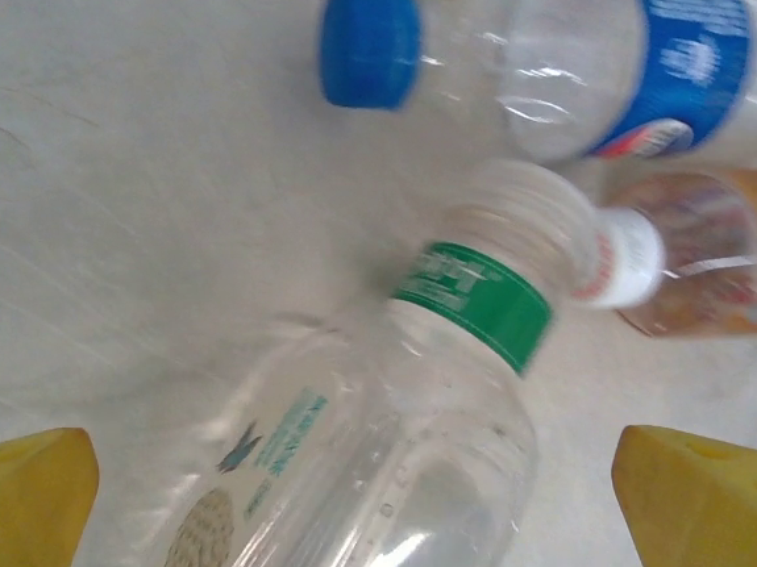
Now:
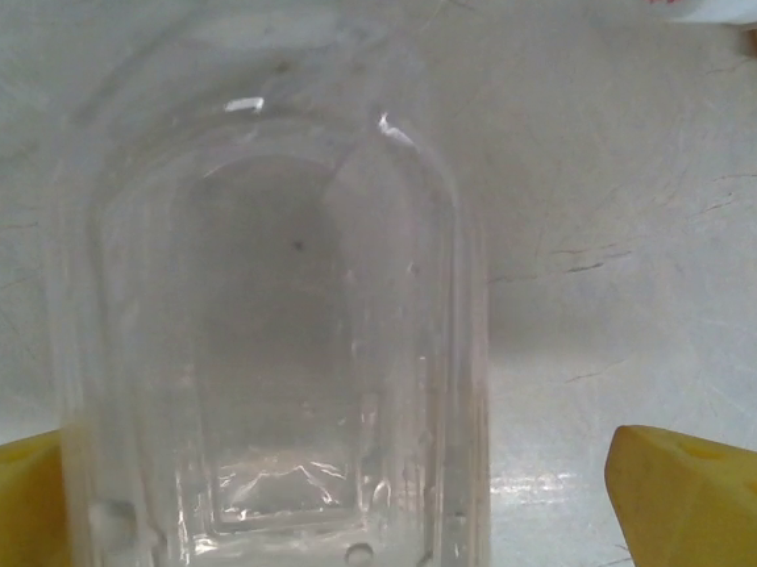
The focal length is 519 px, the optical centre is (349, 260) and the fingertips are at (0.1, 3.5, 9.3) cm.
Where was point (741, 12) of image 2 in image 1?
[619, 301]
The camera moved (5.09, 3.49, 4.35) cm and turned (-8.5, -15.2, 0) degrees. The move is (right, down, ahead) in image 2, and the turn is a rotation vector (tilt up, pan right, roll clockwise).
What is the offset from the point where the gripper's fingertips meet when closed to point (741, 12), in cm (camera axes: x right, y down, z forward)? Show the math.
In image 1: (619, 301)
Lens distortion: small
Corrected for the turn = (619, 301) rotated by (8.5, 15.2, 0) degrees = (827, 224)
Disparity in y = 224 - 12 = 212 px
Pixels from centre = 224 - 260 = -36 px
Depth = (focal length * move down - pixels from centre * move ahead) / disparity = (519 * 3.49 - (-36) * 4.35) / 212 = (1811.31 - (-156.6)) / 212 = 1967.91 / 212 = 9.3 cm
Right of the camera = (x - centre x) * depth / focal length = (741 - 349) * 9.3 / 519 = 7.0 cm
Down from the camera = (y - centre y) * depth / focal length = (12 - 260) * 9.3 / 519 = -4.4 cm
Offset = (right, down, depth) - fingertips = (7.0, -4.4, 9.3) - (0.1, 3.5, 9.3) = (6.9, -7.9, 0.0) cm
Between the fingers? no
